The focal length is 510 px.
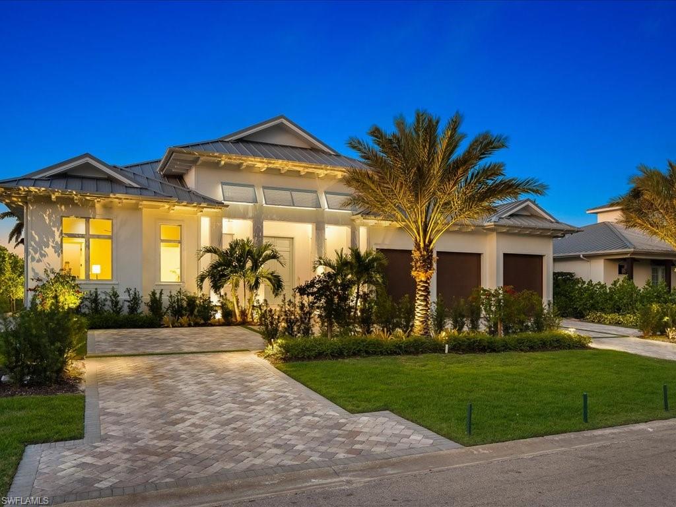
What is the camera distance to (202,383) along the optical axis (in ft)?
30.1

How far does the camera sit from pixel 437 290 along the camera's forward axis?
2364 centimetres

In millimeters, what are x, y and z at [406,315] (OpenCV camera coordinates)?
(1964, 1757, 14617)

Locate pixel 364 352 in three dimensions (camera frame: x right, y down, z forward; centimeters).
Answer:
(62, 237, 1224)

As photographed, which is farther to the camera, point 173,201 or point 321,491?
point 173,201

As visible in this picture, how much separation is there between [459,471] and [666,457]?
2.51 meters

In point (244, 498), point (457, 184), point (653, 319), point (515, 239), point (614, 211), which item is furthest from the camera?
point (614, 211)

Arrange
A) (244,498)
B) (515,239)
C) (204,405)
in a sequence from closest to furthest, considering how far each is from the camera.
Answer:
(244,498)
(204,405)
(515,239)

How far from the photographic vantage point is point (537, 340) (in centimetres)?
1405

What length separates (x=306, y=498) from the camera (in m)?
4.65

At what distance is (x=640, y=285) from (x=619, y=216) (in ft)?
16.5

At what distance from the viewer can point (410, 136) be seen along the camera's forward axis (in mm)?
13648

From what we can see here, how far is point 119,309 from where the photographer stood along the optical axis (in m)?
17.1

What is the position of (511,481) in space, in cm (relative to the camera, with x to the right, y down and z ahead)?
(171, 225, 506)

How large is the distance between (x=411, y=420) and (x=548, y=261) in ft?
68.9

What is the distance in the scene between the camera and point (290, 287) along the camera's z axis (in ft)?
72.1

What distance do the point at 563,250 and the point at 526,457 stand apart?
25742 millimetres

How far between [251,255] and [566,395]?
11.7m

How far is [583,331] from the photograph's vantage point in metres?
19.4

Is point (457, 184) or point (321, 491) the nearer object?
point (321, 491)

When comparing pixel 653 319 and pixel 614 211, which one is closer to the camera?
pixel 653 319

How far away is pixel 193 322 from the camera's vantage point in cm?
1734

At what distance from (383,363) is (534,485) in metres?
6.35
